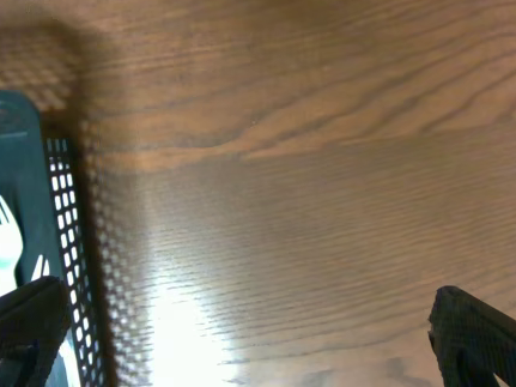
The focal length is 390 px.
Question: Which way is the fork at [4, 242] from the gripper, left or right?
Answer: Left.

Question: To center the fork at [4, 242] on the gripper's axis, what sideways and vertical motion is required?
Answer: Left 18.0 cm; down 9.6 cm.

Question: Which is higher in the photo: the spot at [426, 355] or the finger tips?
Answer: The finger tips.

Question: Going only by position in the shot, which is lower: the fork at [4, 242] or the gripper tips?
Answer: The gripper tips.

